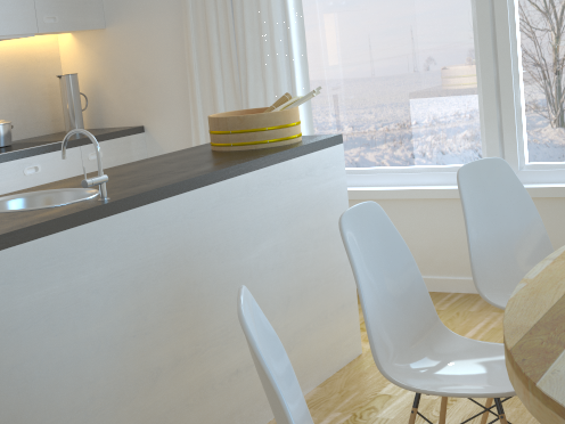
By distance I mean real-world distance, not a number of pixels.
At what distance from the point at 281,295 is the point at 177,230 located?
72cm

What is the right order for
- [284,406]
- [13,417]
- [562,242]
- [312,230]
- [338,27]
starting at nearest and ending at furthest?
[284,406], [13,417], [312,230], [562,242], [338,27]

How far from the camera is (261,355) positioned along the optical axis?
1.76m

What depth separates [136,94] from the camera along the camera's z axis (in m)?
5.98

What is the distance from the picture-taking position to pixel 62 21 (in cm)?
565

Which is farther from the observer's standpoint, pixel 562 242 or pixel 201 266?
pixel 562 242

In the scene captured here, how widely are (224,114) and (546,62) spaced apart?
5.42 ft

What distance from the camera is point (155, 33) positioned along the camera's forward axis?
583cm

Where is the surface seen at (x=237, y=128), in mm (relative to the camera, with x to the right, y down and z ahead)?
(-179, -331, 3968)

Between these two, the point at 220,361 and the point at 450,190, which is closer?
the point at 220,361

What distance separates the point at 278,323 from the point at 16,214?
125cm

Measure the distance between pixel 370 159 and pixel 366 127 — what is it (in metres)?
0.17

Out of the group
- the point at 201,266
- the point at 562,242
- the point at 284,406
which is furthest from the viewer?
the point at 562,242

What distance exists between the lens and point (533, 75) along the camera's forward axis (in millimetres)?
4935

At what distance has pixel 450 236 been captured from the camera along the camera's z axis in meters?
5.20

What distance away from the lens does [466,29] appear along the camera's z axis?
199 inches

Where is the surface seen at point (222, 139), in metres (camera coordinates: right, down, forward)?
(-0.24, -0.29, 4.01)

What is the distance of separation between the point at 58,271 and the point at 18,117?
340 cm

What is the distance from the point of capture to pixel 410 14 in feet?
16.9

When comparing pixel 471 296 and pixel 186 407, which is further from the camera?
pixel 471 296

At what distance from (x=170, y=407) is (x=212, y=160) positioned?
0.99m

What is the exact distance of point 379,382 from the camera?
4010mm

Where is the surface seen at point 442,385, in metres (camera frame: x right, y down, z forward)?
(0.40, 0.44, 2.60)
